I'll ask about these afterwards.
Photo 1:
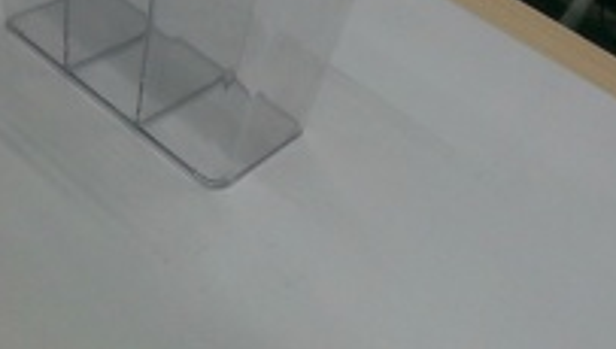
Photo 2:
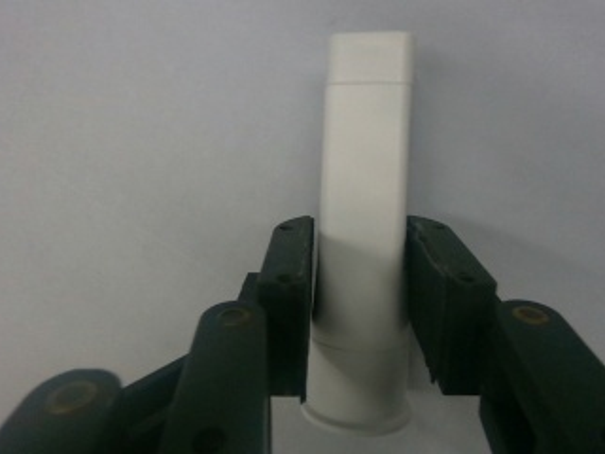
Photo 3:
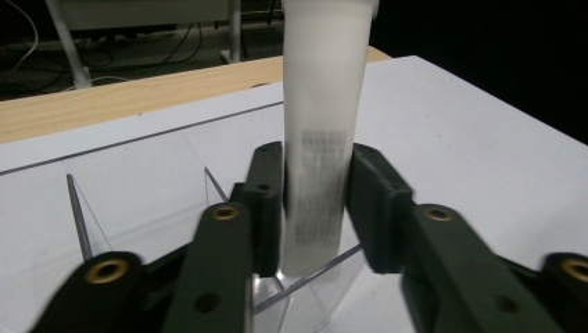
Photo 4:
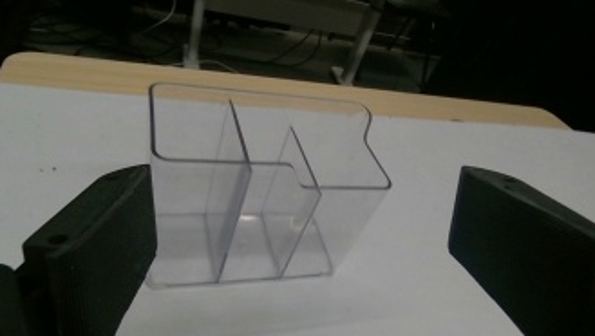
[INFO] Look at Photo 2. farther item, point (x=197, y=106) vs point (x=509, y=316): point (x=197, y=106)
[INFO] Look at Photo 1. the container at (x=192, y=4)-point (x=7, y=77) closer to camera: the container at (x=192, y=4)
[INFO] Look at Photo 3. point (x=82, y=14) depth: 47.1 in
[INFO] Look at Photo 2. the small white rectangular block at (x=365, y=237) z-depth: 3.2 in
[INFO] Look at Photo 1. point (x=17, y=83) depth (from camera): 9.9 in
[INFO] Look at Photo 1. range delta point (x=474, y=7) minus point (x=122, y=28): 8.8 in
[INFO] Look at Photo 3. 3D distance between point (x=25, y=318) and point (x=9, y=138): 7.3 in
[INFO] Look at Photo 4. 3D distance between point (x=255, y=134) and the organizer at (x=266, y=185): 2.3 in
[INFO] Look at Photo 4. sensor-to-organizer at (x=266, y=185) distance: 7.5 in
